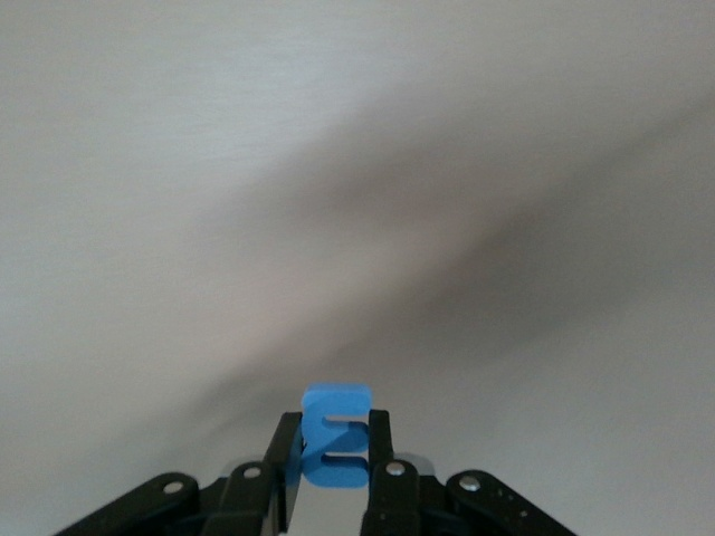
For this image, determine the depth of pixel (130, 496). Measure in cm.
11

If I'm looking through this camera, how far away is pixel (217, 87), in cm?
16

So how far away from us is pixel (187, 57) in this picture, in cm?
16

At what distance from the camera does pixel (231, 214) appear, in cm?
17

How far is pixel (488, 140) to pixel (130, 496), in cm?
16

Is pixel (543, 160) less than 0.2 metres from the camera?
yep

